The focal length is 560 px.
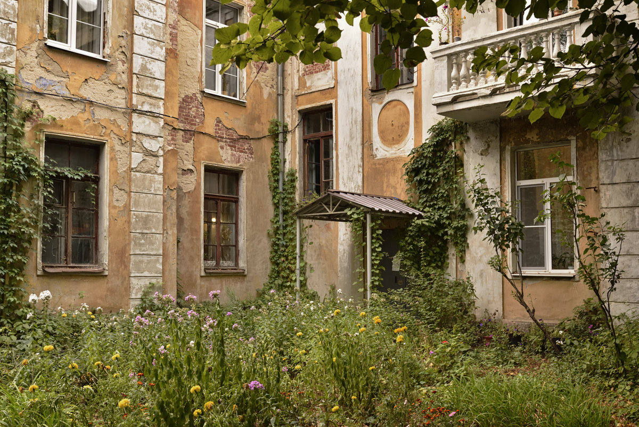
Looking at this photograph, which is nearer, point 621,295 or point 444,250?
point 621,295

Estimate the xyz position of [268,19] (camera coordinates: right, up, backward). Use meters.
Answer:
(-0.27, 1.02, -2.96)

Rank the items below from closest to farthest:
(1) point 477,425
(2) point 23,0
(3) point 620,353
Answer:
(1) point 477,425, (3) point 620,353, (2) point 23,0

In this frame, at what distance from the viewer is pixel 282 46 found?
331 centimetres

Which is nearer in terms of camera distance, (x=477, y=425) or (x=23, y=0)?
(x=477, y=425)

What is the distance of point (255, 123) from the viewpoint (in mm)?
12883

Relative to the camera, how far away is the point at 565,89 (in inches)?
149

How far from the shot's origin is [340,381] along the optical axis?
4.96 metres

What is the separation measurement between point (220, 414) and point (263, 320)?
11.7 ft

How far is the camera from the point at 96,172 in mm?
9719

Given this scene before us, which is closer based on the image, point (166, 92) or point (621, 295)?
point (621, 295)

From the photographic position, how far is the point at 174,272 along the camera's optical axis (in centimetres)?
1052

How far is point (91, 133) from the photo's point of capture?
9422mm

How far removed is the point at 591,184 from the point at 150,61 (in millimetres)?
7812

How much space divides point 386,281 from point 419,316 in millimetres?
2084

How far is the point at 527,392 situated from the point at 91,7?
9.11 metres

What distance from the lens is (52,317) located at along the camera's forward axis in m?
8.27

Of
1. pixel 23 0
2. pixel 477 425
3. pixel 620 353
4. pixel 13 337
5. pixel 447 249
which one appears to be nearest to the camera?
pixel 477 425

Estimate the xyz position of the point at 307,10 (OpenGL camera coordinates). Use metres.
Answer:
(-0.06, 1.00, -2.78)

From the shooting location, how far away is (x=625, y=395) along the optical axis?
18.2 ft

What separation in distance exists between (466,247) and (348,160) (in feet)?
10.7

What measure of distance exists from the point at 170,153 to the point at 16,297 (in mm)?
3758

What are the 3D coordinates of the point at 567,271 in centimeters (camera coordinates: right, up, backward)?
(399, -93, -906)
